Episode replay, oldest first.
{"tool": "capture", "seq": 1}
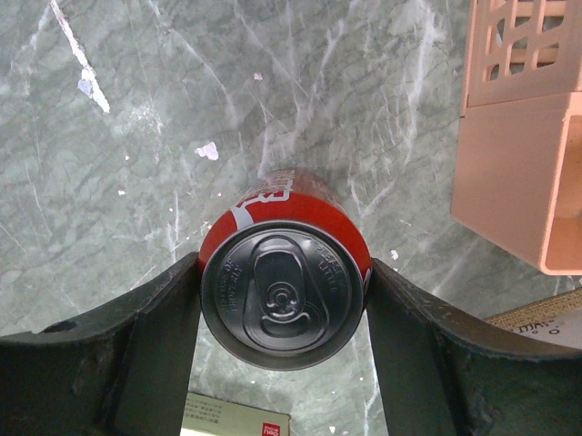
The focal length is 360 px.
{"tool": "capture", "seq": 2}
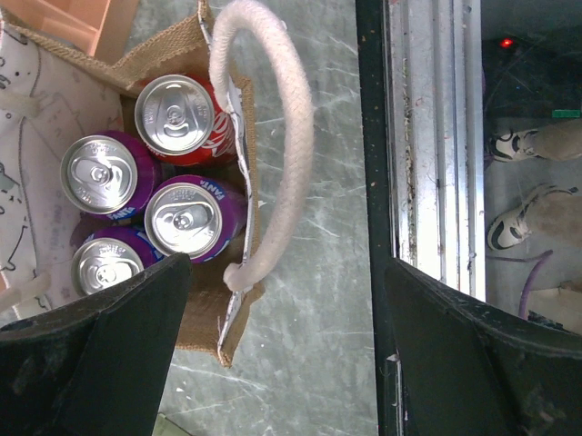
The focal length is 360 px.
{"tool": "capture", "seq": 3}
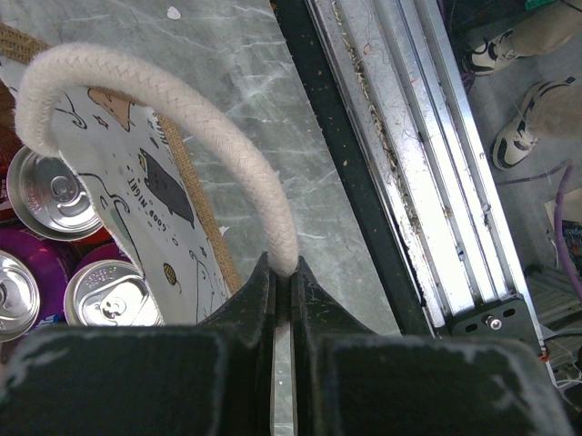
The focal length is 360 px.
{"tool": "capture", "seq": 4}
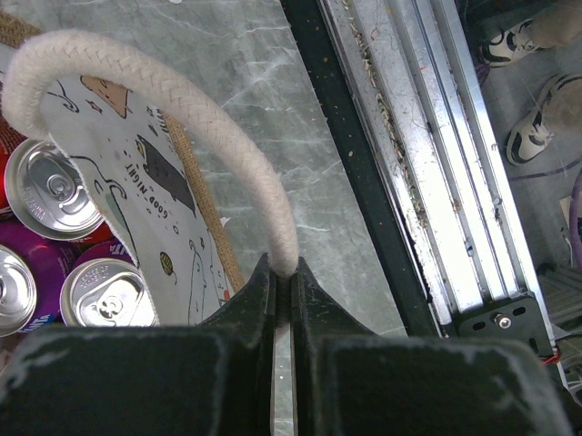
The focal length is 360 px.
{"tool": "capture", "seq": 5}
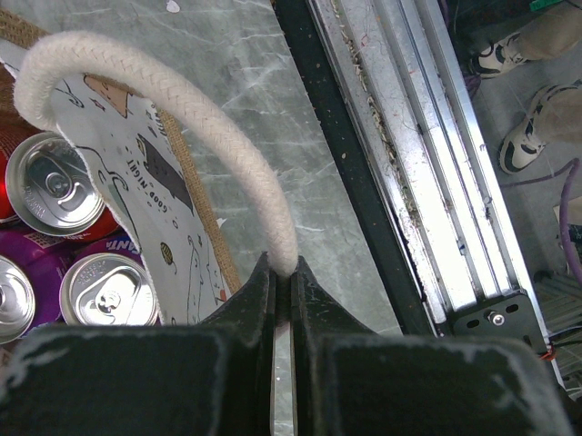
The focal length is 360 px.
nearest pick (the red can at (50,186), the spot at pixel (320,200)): the red can at (50,186)
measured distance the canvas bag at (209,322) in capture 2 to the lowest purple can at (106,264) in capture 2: 8.3cm
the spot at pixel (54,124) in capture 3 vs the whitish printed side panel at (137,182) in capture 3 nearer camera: the spot at pixel (54,124) in capture 3
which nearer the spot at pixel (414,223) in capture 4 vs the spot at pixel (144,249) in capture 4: the spot at pixel (144,249) in capture 4
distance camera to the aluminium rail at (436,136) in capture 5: 29.1cm
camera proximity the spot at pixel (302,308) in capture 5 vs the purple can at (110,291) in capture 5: the spot at pixel (302,308) in capture 5
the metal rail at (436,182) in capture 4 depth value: 28.7cm
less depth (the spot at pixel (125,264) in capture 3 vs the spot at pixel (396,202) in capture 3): the spot at pixel (125,264) in capture 3
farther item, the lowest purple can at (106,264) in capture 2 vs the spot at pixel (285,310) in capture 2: the spot at pixel (285,310) in capture 2
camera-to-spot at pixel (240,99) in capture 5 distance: 28.7cm
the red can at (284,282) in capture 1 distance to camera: 11.7cm
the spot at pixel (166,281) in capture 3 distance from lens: 16.3cm
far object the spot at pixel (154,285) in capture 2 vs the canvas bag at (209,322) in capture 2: the canvas bag at (209,322) in capture 2
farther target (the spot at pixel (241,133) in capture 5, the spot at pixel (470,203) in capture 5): the spot at pixel (470,203) in capture 5
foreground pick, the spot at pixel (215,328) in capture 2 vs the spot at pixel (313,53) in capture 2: the spot at pixel (215,328) in capture 2
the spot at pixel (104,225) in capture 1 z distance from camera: 23.2cm
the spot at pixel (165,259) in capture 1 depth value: 23.7cm
